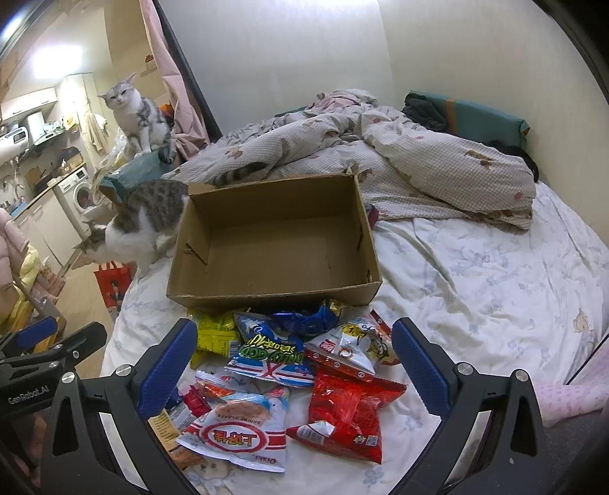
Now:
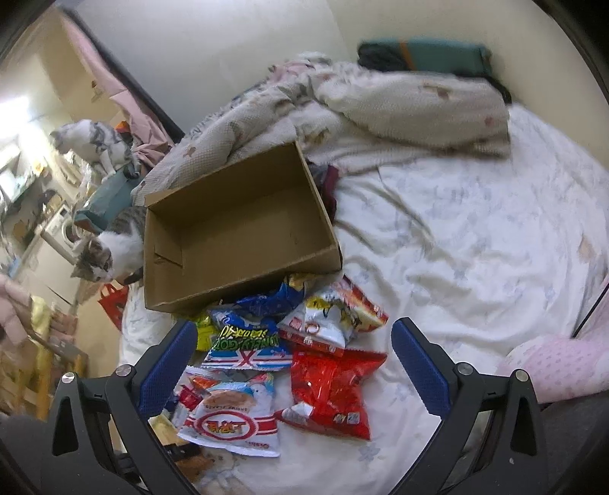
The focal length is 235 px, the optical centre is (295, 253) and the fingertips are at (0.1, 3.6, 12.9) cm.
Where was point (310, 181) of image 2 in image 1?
[363, 217]
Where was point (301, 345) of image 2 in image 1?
[326, 367]
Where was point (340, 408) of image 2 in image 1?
[362, 430]
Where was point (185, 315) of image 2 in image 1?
[205, 314]
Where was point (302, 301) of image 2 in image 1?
[335, 326]
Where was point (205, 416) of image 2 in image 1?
[214, 425]
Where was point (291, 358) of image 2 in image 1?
[312, 378]
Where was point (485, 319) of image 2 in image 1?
[491, 368]
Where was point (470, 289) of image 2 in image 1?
[482, 341]
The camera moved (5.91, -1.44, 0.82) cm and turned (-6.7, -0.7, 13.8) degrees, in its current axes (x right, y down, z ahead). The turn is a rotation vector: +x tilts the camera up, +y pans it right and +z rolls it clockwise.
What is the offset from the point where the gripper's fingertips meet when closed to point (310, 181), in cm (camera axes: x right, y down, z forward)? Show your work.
Same point in image 1: (363, 217)
Lens distortion: small
Without the rotation = (363, 217) rotated by (6.7, 0.7, -13.8) degrees = (354, 172)
Shift in x = 354 - 310 = 44 px
Pixels from centre = 354 - 295 = 59 px
Depth = (focal length * move right - pixels from centre * move ahead) / shift = (235 * 5.91 - 59 * 0.82) / 44 = (1388.85 - 48.38) / 44 = 1340.47 / 44 = 30.5 cm
Right of the camera: about 2.0 cm
Down from the camera: about -9.7 cm
Offset = (right, down, depth) - fingertips = (2.0, -9.7, 30.5) - (0.1, 3.6, 12.9) = (1.9, -13.3, 17.6) cm
Between the fingers? no
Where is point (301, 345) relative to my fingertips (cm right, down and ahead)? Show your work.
Same point in image 1: (326, 367)
Lens distortion: too large to triangulate
Depth by eye: about 24.6 cm
Right of the camera: about 0.7 cm
Down from the camera: about 10.3 cm
Offset = (right, down, depth) - fingertips = (0.7, 10.3, 24.6) - (0.1, 3.6, 12.9) = (0.6, 6.7, 11.7) cm
Between the fingers? no
